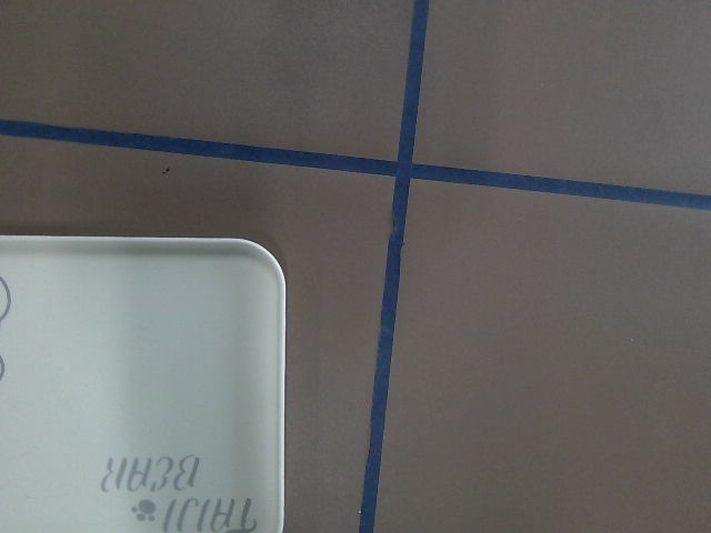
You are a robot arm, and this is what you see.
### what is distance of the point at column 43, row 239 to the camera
About 33.5 cm.

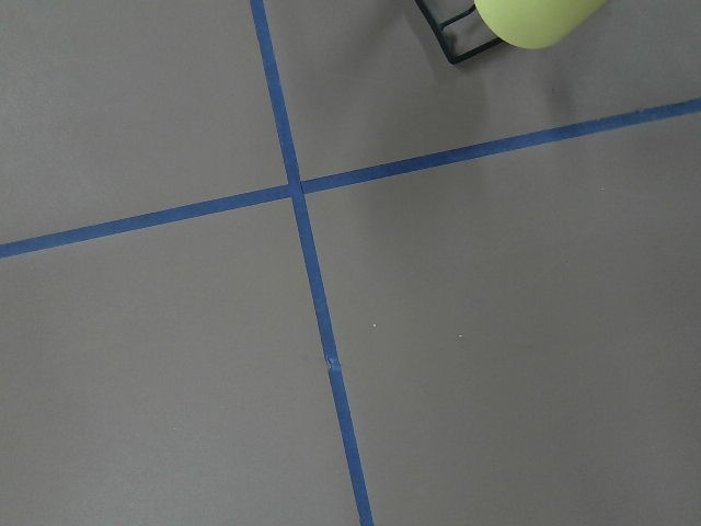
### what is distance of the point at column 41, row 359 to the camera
About 38.5 cm.

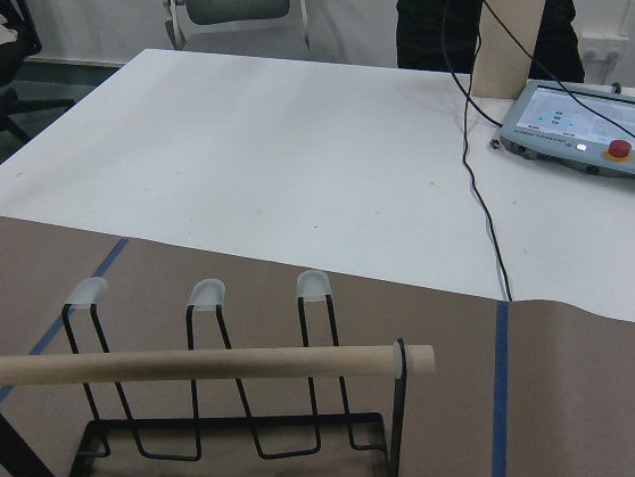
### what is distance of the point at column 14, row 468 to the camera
About 30.6 cm.

